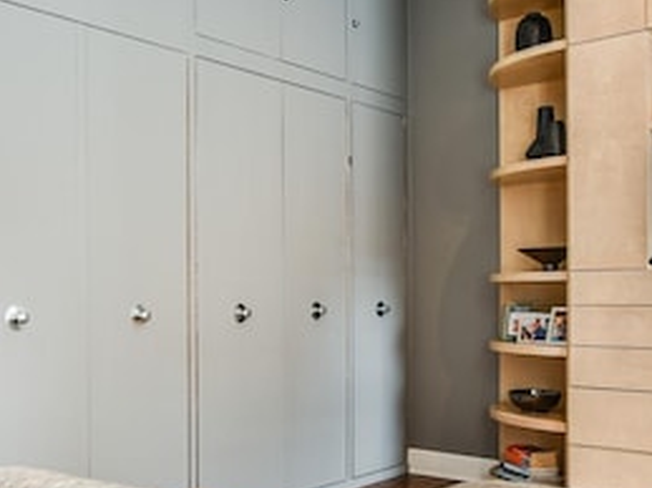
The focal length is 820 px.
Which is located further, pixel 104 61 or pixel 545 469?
pixel 545 469

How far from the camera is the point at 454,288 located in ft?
15.0

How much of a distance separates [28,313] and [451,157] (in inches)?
103

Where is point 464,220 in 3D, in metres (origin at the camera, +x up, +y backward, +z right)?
(0.12, -4.56, 0.74)

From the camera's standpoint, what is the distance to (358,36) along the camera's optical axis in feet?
14.5

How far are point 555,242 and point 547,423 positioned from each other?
966 millimetres

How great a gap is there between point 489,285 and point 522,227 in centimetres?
35

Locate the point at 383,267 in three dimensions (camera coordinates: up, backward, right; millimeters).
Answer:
(-137, -4540, 305)

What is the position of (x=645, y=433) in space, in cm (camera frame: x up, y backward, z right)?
(-78, -345, 129)

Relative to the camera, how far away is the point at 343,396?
13.8 ft

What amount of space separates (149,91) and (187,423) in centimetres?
137

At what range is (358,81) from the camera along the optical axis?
14.5 feet

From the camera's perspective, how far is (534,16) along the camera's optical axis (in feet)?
13.7

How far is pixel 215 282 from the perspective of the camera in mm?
3513

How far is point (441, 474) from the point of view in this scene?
454 centimetres

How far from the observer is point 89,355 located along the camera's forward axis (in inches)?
117

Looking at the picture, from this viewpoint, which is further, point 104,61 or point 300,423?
point 300,423

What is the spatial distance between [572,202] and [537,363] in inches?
37.5

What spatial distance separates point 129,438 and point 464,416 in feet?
6.76

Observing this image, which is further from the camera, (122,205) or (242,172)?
(242,172)

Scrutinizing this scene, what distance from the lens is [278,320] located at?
151 inches
